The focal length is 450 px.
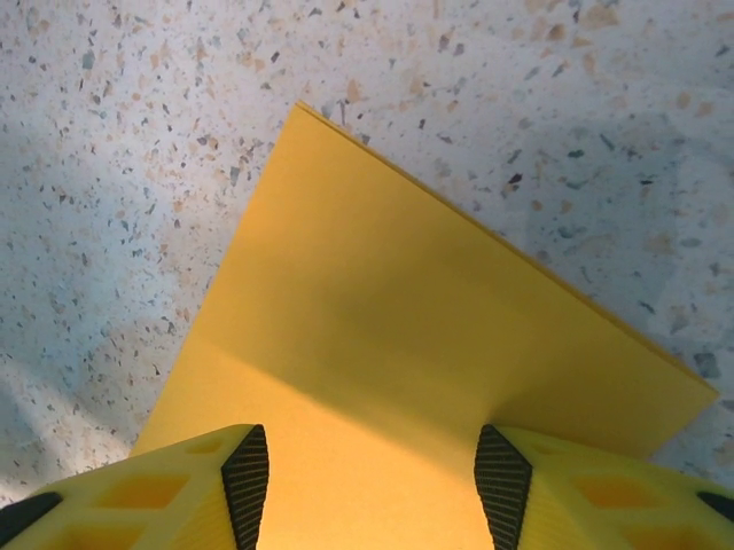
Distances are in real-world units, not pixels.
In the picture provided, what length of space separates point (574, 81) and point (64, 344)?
0.516ft

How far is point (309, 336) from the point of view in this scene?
105 mm

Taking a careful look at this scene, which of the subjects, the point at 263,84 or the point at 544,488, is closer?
the point at 544,488

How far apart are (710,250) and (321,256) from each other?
0.071m

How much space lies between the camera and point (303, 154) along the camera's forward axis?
0.097 metres

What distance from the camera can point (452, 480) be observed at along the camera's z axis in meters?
0.097

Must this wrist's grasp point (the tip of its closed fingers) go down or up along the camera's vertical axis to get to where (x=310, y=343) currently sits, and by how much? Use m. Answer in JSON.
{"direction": "up", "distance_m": 0.020}

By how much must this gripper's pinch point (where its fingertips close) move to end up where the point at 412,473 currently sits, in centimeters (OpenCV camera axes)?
(0.8, 0.9, 0.8)

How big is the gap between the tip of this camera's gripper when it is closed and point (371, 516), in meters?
0.027

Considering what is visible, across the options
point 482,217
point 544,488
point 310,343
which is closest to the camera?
point 544,488

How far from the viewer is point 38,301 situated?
143mm

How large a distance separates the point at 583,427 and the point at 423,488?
0.038 metres

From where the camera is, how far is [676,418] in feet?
0.255

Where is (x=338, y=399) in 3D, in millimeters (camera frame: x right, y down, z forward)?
(-7, 28, 105)

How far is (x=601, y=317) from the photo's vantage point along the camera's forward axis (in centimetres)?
8.0

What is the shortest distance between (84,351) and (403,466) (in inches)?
4.15

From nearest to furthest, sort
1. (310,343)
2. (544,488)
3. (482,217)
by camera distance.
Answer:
(544,488), (482,217), (310,343)

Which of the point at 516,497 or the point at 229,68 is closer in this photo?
the point at 516,497

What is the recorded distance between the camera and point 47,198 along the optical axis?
13.2cm

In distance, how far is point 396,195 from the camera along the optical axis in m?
0.090

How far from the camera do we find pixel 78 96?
4.71 inches

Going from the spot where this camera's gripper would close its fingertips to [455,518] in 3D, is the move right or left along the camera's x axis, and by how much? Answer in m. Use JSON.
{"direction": "right", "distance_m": 0.018}

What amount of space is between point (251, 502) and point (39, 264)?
110 millimetres

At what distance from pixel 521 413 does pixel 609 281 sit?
1.20 inches

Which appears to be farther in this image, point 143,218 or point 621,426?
point 143,218

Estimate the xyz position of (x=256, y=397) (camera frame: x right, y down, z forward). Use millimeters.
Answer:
(-29, 30, 114)

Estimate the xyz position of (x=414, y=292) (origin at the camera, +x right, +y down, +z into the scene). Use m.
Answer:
(0.009, 0.003, 0.092)
